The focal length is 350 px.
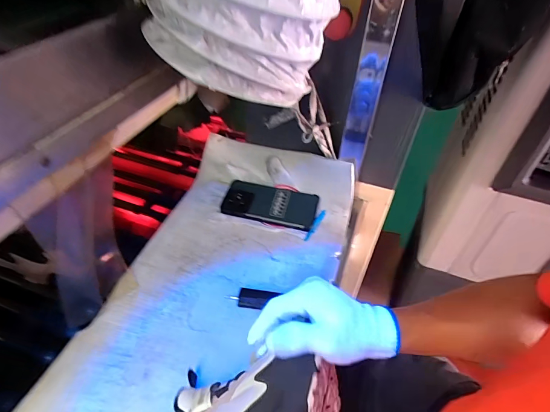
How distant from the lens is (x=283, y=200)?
2.084 ft

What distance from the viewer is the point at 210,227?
59.3 centimetres

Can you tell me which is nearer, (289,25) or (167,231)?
(289,25)

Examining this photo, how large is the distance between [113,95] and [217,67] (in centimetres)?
13.1

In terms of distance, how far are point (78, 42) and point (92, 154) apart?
11.7 cm

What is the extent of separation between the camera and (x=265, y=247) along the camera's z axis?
0.583 metres

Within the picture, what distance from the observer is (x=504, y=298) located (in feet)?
1.359

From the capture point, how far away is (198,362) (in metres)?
0.441

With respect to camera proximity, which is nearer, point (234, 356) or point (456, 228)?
point (234, 356)

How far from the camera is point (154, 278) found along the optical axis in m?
0.523

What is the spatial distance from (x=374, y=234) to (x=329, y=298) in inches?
15.48

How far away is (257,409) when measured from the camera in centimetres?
33.5

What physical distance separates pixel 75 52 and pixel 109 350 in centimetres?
34.4

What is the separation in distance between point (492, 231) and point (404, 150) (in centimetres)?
30.9

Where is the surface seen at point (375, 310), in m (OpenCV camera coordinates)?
(0.112, 0.117, 0.397)

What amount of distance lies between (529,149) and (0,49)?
768mm

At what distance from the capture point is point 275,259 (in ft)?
1.870

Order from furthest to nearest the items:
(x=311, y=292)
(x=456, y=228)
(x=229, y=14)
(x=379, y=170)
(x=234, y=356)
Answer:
(x=456, y=228)
(x=379, y=170)
(x=234, y=356)
(x=311, y=292)
(x=229, y=14)

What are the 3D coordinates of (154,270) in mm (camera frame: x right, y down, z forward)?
(-181, 98, 533)

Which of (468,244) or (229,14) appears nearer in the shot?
(229,14)

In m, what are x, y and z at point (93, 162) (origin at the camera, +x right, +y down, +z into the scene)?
(-0.209, -0.051, 0.410)

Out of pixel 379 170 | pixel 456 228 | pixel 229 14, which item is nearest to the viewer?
pixel 229 14

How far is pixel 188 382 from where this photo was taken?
16.67 inches
